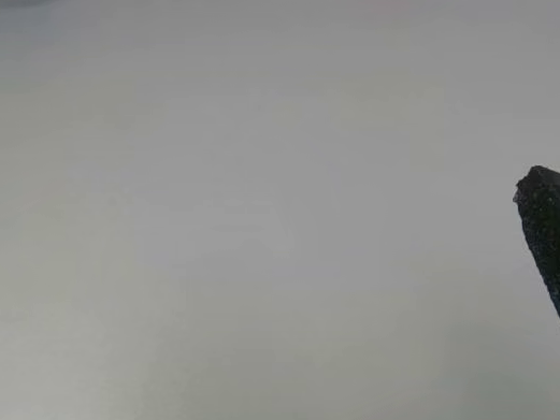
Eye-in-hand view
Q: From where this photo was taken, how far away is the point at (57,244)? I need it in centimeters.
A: 29.9
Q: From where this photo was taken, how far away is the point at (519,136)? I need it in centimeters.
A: 34.3
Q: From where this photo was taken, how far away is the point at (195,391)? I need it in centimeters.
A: 24.3
